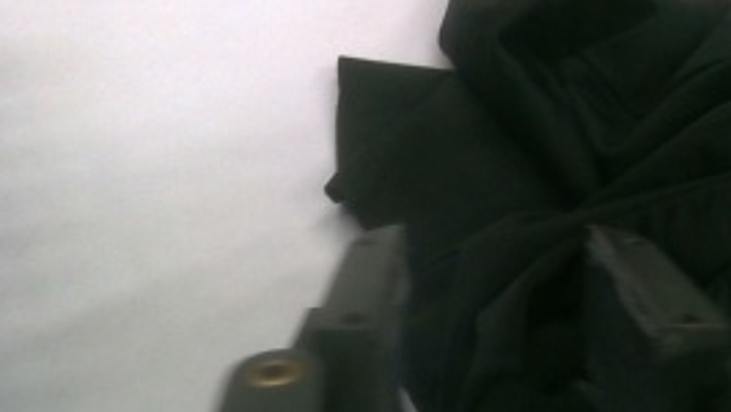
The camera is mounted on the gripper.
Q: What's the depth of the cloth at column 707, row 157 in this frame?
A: 17.1 centimeters
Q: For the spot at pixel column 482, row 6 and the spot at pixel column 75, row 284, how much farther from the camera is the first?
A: 4.0 centimeters
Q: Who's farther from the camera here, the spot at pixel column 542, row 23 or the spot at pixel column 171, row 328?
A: the spot at pixel column 542, row 23
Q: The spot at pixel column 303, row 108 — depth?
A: 21.5 centimeters
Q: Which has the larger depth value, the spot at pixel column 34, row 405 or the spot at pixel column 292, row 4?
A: the spot at pixel column 292, row 4
